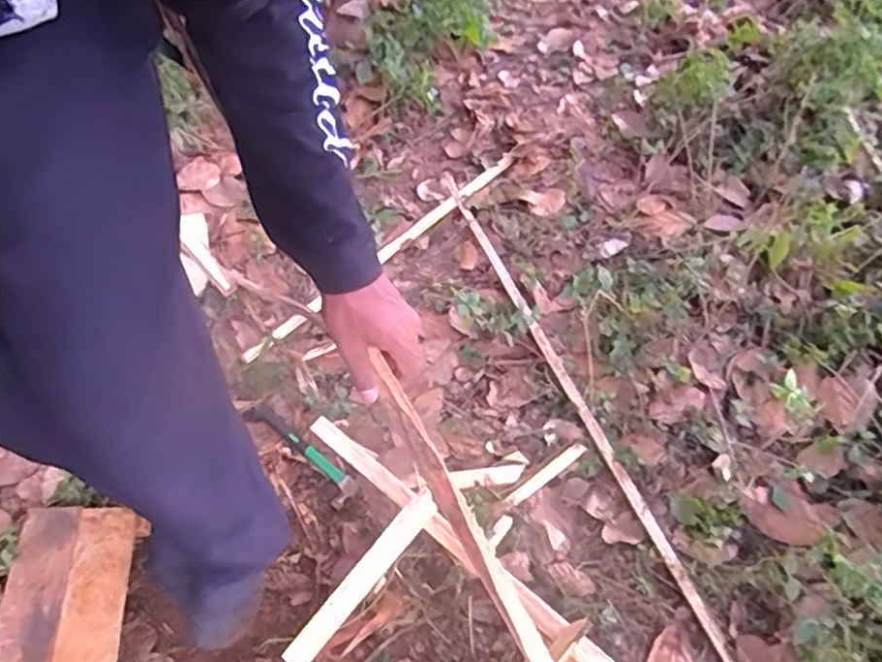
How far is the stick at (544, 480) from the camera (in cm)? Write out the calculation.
Endpoints: (503, 506), (584, 445)
True size: about 17.6 cm
Apparent size = sqrt((584 - 503)^2 + (506 - 445)^2) = 101 px
Focal length: about 660 px
Depth = focal length * true size / apparent size = 660 * 17.6 / 101 = 115.0 cm
